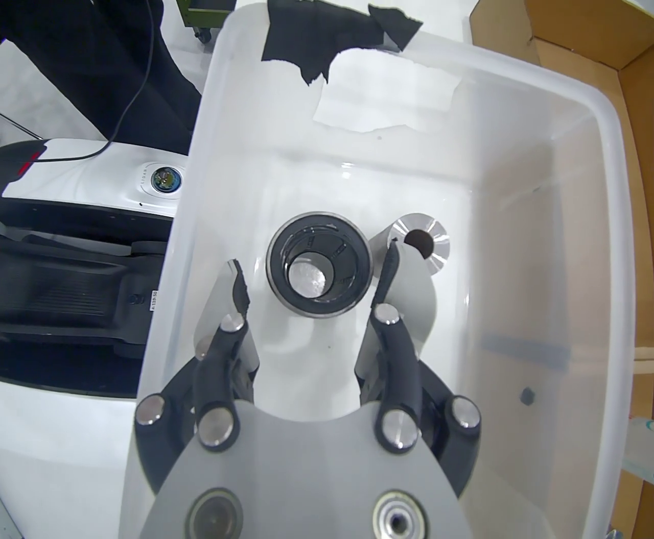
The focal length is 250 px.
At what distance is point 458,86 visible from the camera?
0.116 meters

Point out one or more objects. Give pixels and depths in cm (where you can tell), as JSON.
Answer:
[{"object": "black ring-shaped bearing", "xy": [319, 271]}, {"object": "silver flanged bushing", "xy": [420, 241], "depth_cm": 14.2}]

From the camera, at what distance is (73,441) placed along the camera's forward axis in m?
0.361

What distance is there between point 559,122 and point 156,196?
505 millimetres

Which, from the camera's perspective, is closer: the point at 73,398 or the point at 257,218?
the point at 257,218

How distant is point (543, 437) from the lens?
0.393 feet

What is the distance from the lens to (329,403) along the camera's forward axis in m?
0.174

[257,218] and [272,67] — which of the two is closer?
[272,67]

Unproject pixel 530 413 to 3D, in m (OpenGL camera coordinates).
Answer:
(0.126, -0.088, -0.131)

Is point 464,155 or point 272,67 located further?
point 464,155

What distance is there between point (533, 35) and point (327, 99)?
15.6 centimetres

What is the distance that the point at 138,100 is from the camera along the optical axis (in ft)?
1.701

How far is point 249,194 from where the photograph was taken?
0.187 metres

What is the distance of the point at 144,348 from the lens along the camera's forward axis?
19.28 inches

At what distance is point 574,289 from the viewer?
0.115 metres

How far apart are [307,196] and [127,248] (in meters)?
0.520

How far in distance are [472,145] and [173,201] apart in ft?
1.438

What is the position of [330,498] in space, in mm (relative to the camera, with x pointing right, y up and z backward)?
(3, -47, -46)
